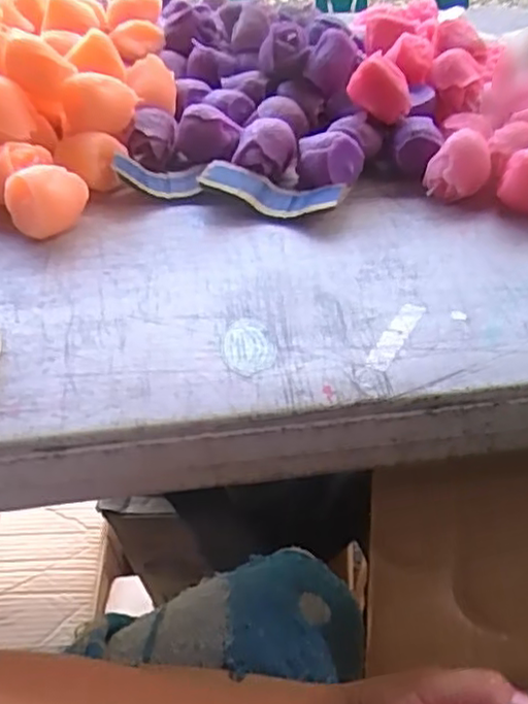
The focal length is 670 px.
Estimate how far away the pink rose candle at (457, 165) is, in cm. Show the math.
Edge pixels: (457, 131), (457, 200)
Physical size ~ 4.5 cm
Size in pixels = 200 - 131 = 69 px
Distance = focal length * physical size / size in pixels = 670 * 4.5 / 69 = 43.7 cm
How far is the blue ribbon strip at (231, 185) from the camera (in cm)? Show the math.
Edge pixels: (113, 167), (339, 204)
Physical size ~ 14.4 cm
Size in pixels = sqrt((339 - 113)**2 + (204 - 167)**2) = 229 px
Distance = focal length * physical size / size in pixels = 670 * 14.4 / 229 = 42.1 cm
